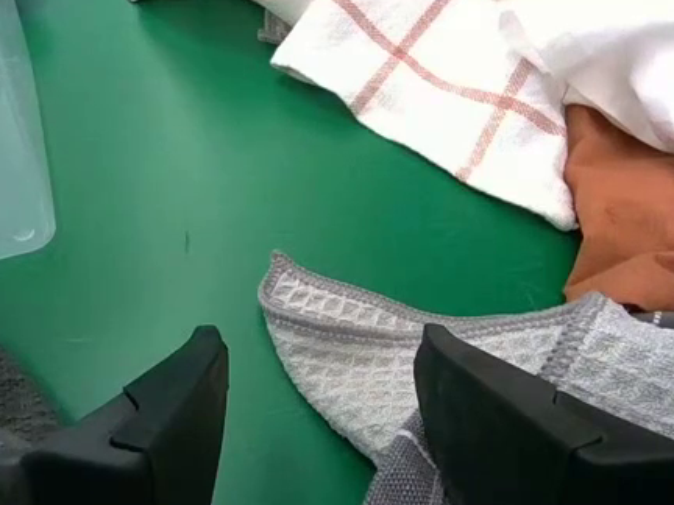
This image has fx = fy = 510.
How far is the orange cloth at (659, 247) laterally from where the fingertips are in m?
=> 0.133 m right
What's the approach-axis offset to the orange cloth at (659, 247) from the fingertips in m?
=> 0.081 m
